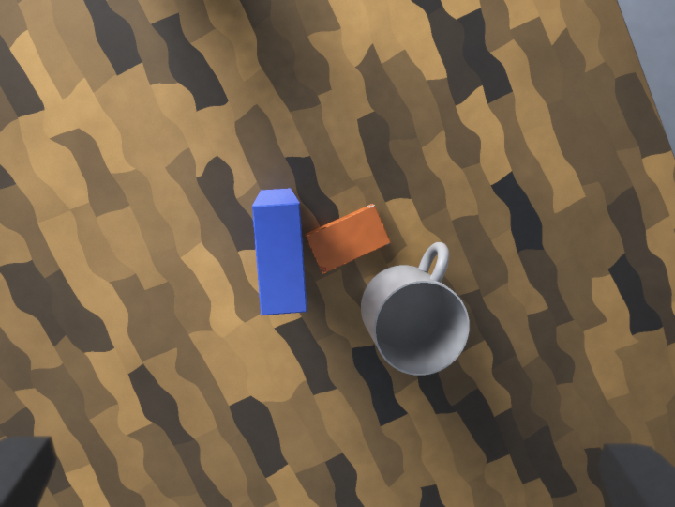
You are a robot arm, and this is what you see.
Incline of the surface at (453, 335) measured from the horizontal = 90 degrees
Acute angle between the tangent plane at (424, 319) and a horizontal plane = 0 degrees
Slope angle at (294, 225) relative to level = 1 degree
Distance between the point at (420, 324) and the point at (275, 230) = 11.1 inches
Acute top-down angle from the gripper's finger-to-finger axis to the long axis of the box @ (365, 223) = 25 degrees
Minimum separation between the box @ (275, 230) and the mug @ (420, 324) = 2.9 inches
